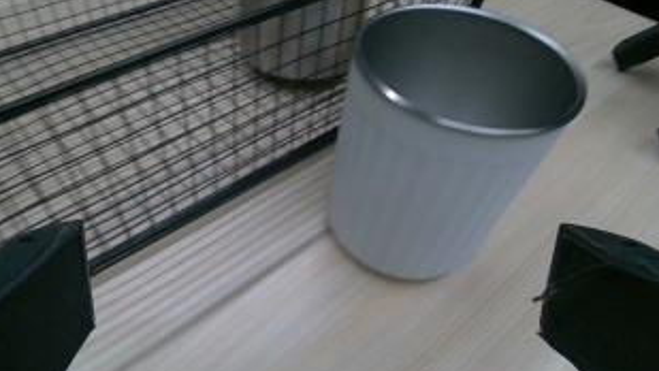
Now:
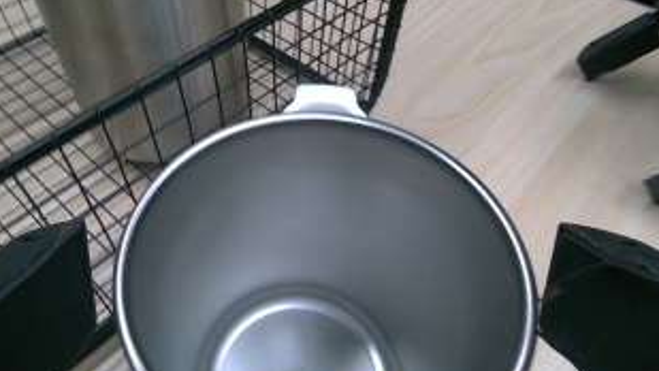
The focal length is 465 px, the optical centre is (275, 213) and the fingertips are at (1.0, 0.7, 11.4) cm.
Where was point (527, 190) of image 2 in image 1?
[565, 134]
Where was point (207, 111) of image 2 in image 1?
[333, 31]
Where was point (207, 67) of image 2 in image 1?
out of view
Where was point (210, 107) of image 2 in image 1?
[334, 27]
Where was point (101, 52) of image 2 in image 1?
out of view
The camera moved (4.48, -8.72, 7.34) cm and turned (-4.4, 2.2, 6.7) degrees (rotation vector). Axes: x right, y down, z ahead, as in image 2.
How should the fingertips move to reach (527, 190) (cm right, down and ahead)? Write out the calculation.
Match in image 1: (565, 134)
Lens distortion: small
With the camera's turn undone = (565, 134) rotated by (4.4, -2.2, -6.7) degrees = (533, 67)
Disparity in y = 67 - 190 = -123 px
Pixels from centre = 67 - 213 = -146 px
Depth = (focal length · move down - pixels from centre · move ahead) / disparity = (465 · (-8.72) - (-146) · 7.34) / (-123) = (-4054.8 - (-1071.64)) / (-123) = -2983.16 / (-123) = 24.3 cm
Right of the camera ≈ 13.4 cm
Down from the camera ≈ -1.2 cm
From the fingertips = (right, down, depth) - fingertips = (13.4, -1.2, 24.3) - (1.0, 0.7, 11.4) = (12.4, -1.9, 12.9) cm
If I closed now, would that point be between the fingertips? no
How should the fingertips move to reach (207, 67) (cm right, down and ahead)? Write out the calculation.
Match in image 1: out of view, so can't triangulate
Depth ≈ 19.7 cm
Right of the camera = (x - centre x) · depth / focal length = (207 - 275) · 19.7 / 465 = -2.9 cm
Down from the camera = (y - centre y) · depth / focal length = (67 - 213) · 19.7 / 465 = -6.2 cm
From the fingertips = (right, down, depth) - fingertips = (-2.9, -6.2, 19.7) - (1.0, 0.7, 11.4) = (-3.9, -6.9, 8.3) cm
If I closed now, would that point be between the fingertips? no
